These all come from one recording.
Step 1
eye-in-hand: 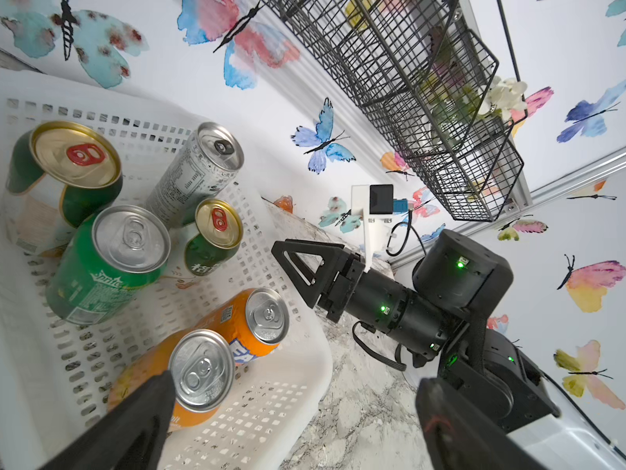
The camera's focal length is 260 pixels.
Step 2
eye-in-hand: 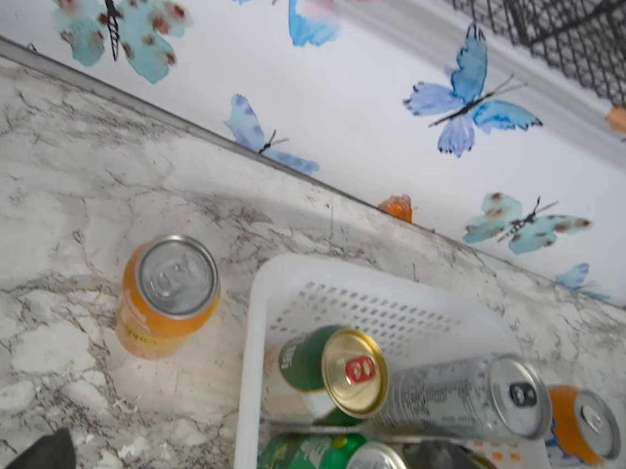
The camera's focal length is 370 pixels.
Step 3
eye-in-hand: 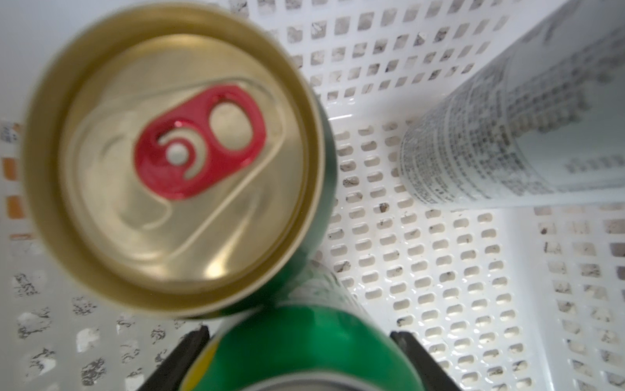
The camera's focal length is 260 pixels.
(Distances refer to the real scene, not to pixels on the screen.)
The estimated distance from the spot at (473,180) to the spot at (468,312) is 102 mm.
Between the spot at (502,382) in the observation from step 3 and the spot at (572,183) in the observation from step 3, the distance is 152 mm.
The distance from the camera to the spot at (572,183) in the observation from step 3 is 75 mm.
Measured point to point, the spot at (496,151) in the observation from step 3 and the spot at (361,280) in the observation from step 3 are 101 mm apart.
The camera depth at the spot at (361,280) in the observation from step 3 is 163 mm.
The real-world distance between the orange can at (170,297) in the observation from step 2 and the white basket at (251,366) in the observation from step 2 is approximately 67 mm.
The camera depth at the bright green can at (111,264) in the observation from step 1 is 172 mm.
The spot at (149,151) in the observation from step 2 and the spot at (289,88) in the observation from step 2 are 162 mm apart.
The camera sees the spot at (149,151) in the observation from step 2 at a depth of 375 mm.
